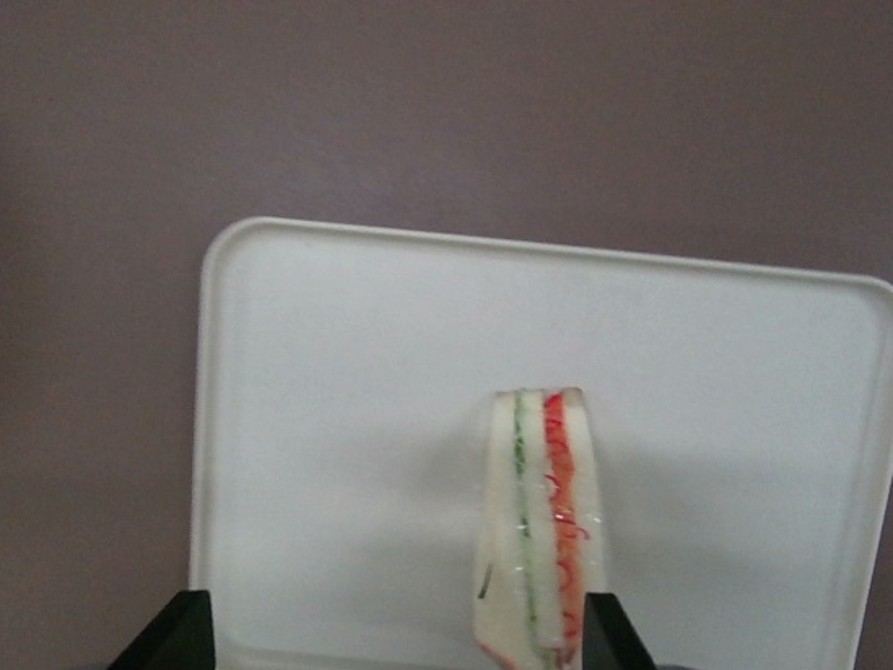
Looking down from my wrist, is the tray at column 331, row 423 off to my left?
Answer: Yes.
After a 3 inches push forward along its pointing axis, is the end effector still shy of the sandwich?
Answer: Yes.
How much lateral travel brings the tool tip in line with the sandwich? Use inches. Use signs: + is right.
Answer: 2.3
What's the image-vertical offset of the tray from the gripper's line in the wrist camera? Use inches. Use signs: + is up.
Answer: 0.3
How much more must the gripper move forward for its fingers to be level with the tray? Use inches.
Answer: 7.5
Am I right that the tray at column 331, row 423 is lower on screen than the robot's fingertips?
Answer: No.
